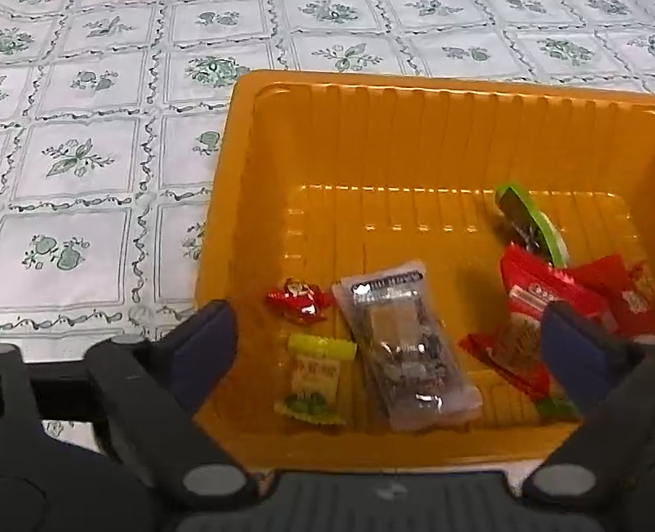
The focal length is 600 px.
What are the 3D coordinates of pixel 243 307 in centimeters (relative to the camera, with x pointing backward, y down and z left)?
(-25.3, 1.8, 3.6)

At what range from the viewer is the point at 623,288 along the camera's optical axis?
0.883ft

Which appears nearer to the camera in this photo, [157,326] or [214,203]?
[214,203]

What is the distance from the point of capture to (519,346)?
0.27 meters

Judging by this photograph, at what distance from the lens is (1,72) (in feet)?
1.38

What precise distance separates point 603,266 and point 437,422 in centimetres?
12.0

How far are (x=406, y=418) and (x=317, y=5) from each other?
399mm

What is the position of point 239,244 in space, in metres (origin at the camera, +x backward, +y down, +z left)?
(-0.258, -0.009, 0.038)

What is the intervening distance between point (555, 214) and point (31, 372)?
0.32m

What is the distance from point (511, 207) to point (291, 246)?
0.12 meters

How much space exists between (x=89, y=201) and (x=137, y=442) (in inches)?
11.89

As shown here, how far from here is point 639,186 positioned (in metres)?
0.34

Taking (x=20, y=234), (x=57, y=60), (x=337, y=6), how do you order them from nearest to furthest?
(x=20, y=234) → (x=57, y=60) → (x=337, y=6)

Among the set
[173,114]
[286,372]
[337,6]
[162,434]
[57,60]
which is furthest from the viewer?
[337,6]

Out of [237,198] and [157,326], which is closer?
[237,198]

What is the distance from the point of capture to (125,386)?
0.09 m

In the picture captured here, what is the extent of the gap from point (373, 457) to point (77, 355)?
163 mm

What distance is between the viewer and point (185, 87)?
1.376 ft

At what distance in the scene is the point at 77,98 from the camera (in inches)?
15.93

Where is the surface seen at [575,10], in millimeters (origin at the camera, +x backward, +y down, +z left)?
(-526, -253, -250)

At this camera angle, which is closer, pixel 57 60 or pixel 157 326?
pixel 157 326

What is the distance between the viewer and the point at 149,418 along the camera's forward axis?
79 millimetres

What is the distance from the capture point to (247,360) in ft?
0.82
